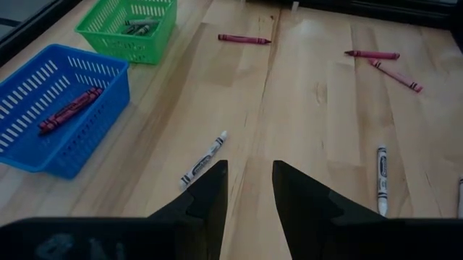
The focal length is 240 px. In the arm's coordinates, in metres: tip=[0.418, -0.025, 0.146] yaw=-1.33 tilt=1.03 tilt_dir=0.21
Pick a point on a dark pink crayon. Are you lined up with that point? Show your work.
Dark pink crayon: at (402, 79)
Going straight down, the gripper lands at: (236, 247)
Offset right in the image ≈ 0.262 m
Offset up in the image ≈ 0.240 m
Image right, in the arm's axes = (cos(yaw), sin(yaw)) = (cos(-1.33), sin(-1.33)) = (0.238, -0.971)
Image up, in the arm's axes = (-sin(yaw), cos(yaw)) = (0.971, 0.238)
Move = offset right × image right + offset up × image up = 0.262 × (0.238, -0.971) + 0.240 × (0.971, 0.238) = (0.295, -0.197) m
New position = tip + move = (0.418, -0.025) + (0.295, -0.197) = (0.713, -0.222) m
Distance to move = √(0.295² + (-0.197)²) = 0.355 m
Lined up (within 0.02 m)? 0.355 ≥ 0.02, so no
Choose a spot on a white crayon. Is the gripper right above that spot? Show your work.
White crayon: at (210, 152)
Going straight down, the gripper lands at: (236, 247)
Offset right in the image ≈ -0.030 m
Offset up in the image ≈ 0.099 m
Image right, in the arm's axes = (cos(yaw), sin(yaw)) = (cos(-1.33), sin(-1.33)) = (0.238, -0.971)
Image up, in the arm's axes = (-sin(yaw), cos(yaw)) = (0.971, 0.238)
Move = offset right × image right + offset up × image up = -0.030 × (0.238, -0.971) + 0.099 × (0.971, 0.238) = (0.089, 0.053) m
New position = tip + move = (0.418, -0.025) + (0.089, 0.053) = (0.507, 0.028) m
Distance to move = √(0.089² + 0.053²) = 0.104 m
Lined up (within 0.02 m)? 0.104 ≥ 0.02, so no
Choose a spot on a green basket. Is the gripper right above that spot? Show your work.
Green basket: at (126, 49)
Going straight down, the gripper lands at: (236, 247)
Offset right in the image ≈ -0.160 m
Offset up in the image ≈ 0.249 m
Image right, in the arm's axes = (cos(yaw), sin(yaw)) = (cos(-1.33), sin(-1.33)) = (0.238, -0.971)
Image up, in the arm's axes = (-sin(yaw), cos(yaw)) = (0.971, 0.238)
Move = offset right × image right + offset up × image up = -0.160 × (0.238, -0.971) + 0.249 × (0.971, 0.238) = (0.204, 0.215) m
New position = tip + move = (0.418, -0.025) + (0.204, 0.215) = (0.622, 0.190) m
Distance to move = √(0.204² + 0.215²) = 0.296 m
Lined up (within 0.02 m)? 0.296 ≥ 0.02, so no
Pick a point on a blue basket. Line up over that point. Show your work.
Blue basket: at (66, 69)
Going straight down, the gripper lands at: (236, 247)
Offset right in the image ≈ -0.226 m
Offset up in the image ≈ 0.204 m
Image right, in the arm's axes = (cos(yaw), sin(yaw)) = (cos(-1.33), sin(-1.33)) = (0.238, -0.971)
Image up, in the arm's axes = (-sin(yaw), cos(yaw)) = (0.971, 0.238)
Move = offset right × image right + offset up × image up = -0.226 × (0.238, -0.971) + 0.204 × (0.971, 0.238) = (0.144, 0.268) m
New position = tip + move = (0.418, -0.025) + (0.144, 0.268) = (0.562, 0.243) m
Distance to move = √(0.144² + 0.268²) = 0.304 m
Lined up before moving (within 0.02 m)? 0.304 ≥ 0.02, so no
